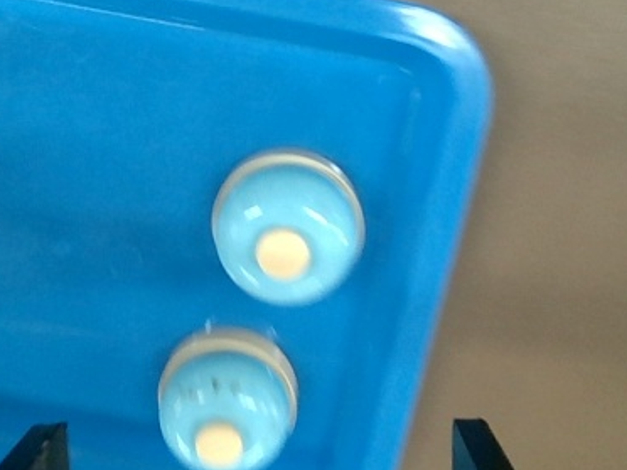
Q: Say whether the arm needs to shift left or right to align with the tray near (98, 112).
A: Left
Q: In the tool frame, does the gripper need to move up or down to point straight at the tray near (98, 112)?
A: Up
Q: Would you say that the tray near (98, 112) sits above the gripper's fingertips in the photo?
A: Yes
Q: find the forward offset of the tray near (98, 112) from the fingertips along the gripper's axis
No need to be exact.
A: ~13cm
